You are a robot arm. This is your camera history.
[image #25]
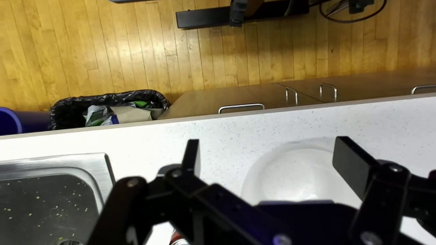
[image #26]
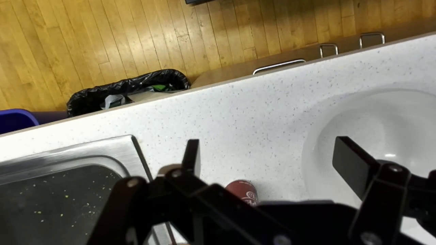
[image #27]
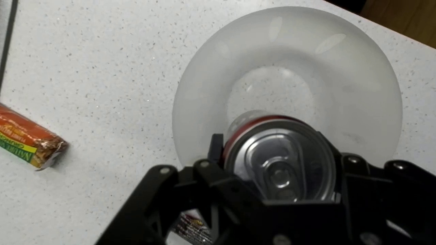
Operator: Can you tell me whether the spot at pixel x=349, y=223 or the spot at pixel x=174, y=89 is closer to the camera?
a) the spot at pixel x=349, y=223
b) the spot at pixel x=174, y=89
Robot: a
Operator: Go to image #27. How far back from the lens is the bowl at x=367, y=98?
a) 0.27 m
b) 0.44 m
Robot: a
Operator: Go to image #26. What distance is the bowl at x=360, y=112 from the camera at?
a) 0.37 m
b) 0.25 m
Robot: a
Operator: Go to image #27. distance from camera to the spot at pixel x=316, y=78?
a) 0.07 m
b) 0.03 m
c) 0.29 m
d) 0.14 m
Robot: c
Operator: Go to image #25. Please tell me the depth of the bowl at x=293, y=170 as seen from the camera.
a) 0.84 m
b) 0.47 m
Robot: b
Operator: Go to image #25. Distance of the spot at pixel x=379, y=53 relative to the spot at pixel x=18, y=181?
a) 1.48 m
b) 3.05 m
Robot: a
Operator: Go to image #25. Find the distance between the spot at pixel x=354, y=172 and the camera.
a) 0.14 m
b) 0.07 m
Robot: a
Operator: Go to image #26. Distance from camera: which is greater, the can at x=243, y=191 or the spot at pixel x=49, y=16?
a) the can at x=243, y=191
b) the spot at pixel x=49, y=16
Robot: b
